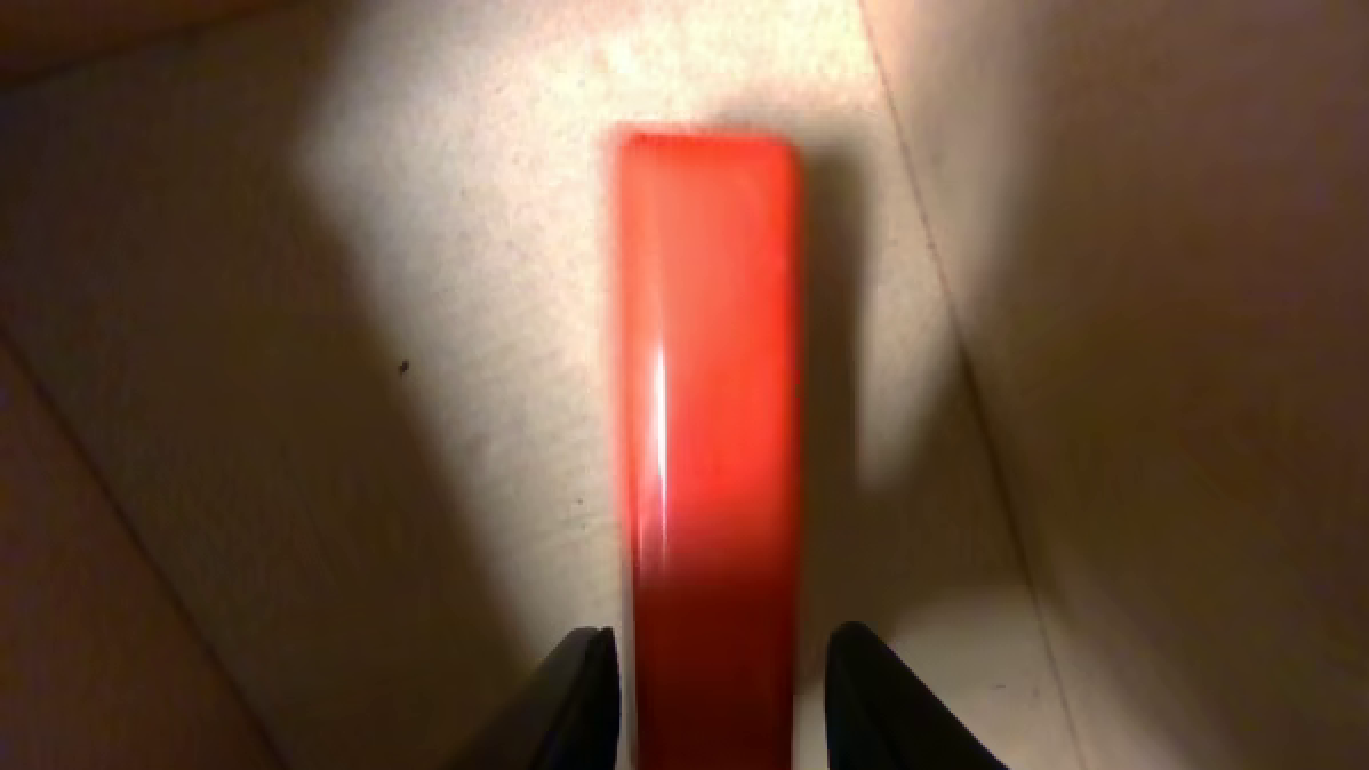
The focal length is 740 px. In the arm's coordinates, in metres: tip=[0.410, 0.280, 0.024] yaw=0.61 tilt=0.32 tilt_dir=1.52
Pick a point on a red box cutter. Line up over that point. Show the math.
Red box cutter: pixel (698, 627)
Spot straight below the gripper: (722, 680)
Offset right in the image ≈ -0.004 m
Offset up in the image ≈ 0.010 m
Image right, in the arm's axes = (cos(yaw), sin(yaw)) = (cos(0.61), sin(0.61)) = (0.820, 0.573)
Image up, in the arm's axes = (-sin(yaw), cos(yaw)) = (-0.573, 0.820)
Move = offset right × image right + offset up × image up = -0.004 × (0.820, 0.573) + 0.010 × (-0.573, 0.820) = (-0.009, 0.006) m
Target = tip + move = (0.410, 0.280) + (-0.009, 0.006) = (0.401, 0.286) m
Distance to move = √((-0.009)² + 0.006²) = 0.011 m
Lined up before moving (within 0.02 m)? 0.011 < 0.02, so yes
